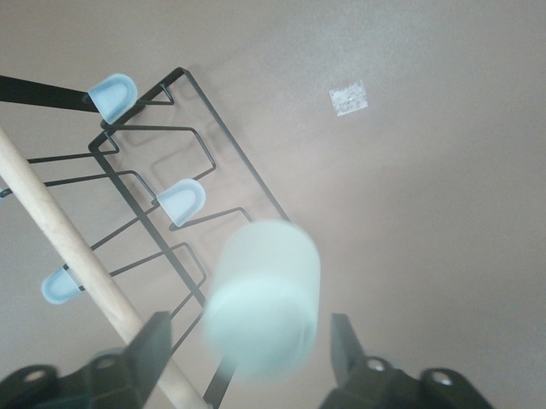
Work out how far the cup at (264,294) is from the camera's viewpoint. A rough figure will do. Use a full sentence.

The depth at the cup at (264,294) is 167 millimetres.

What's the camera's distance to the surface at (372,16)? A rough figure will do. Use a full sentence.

The distance between the lens and the surface at (372,16) is 279 millimetres.

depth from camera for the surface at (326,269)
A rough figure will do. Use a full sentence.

The surface at (326,269) lies at roughly 329 millimetres from the camera.

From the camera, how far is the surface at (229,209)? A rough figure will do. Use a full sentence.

In camera coordinates, the surface at (229,209) has a depth of 333 millimetres.

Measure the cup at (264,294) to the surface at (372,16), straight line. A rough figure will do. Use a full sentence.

Measured in 3D, the distance from the cup at (264,294) to the surface at (372,16) is 251 millimetres.

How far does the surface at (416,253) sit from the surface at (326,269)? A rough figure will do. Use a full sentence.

A string stretched from the surface at (326,269) to the surface at (416,253) would measure 87 millimetres.

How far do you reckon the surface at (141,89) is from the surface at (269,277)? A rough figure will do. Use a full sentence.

Taking depth into account, the surface at (141,89) and the surface at (269,277) are 252 millimetres apart.

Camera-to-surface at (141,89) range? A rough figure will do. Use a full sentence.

The depth at the surface at (141,89) is 325 millimetres.

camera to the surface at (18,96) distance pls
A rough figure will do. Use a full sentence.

The surface at (18,96) sits 195 millimetres from the camera.

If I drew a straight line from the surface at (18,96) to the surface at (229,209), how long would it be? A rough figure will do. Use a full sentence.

The vector from the surface at (18,96) to the surface at (229,209) has a length of 188 millimetres.

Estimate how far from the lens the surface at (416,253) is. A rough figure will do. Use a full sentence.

The depth of the surface at (416,253) is 311 millimetres.

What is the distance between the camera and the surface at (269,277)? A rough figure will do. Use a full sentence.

The range from the camera to the surface at (269,277) is 171 millimetres.

